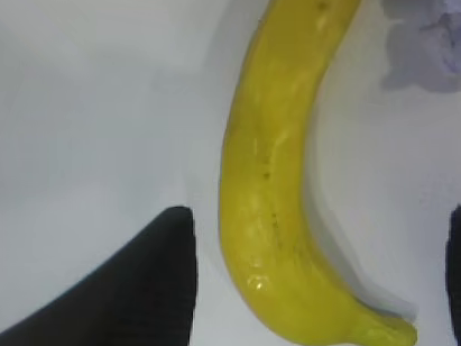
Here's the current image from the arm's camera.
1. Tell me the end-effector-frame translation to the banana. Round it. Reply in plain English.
The banana is 1 centimetre to the left, 7 centimetres down and 7 centimetres forward.
